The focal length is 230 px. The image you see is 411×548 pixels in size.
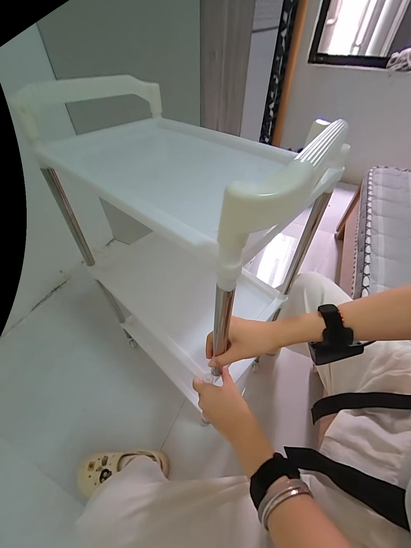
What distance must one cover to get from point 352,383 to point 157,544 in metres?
0.372

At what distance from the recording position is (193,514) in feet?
1.030

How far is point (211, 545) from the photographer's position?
286 millimetres

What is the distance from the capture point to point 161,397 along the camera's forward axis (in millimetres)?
832

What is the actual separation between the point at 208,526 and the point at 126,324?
2.134 ft

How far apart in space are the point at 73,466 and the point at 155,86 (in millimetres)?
1049

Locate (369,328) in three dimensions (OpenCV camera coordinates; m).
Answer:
(0.210, 0.069, 0.299)

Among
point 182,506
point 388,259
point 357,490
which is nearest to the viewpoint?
point 357,490

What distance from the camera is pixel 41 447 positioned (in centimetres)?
72.5

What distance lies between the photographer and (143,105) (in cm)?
52.4

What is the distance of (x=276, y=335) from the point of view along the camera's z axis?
1.104 feet

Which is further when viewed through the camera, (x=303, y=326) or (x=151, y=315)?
(x=151, y=315)

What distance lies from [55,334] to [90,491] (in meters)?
0.558

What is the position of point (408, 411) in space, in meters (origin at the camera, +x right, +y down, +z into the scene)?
(0.274, 0.186, 0.317)

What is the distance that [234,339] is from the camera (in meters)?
0.351

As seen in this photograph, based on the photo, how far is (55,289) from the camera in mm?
1121

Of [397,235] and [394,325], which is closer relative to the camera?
[394,325]

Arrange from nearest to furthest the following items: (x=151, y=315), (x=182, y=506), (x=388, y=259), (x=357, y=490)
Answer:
(x=357, y=490)
(x=182, y=506)
(x=151, y=315)
(x=388, y=259)

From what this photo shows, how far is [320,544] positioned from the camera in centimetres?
20.3

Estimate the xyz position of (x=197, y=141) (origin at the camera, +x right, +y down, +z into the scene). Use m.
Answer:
(-0.017, -0.278, 0.494)

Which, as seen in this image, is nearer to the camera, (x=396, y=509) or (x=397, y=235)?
(x=396, y=509)

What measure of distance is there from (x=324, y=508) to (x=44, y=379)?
3.076 feet

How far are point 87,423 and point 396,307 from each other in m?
0.927
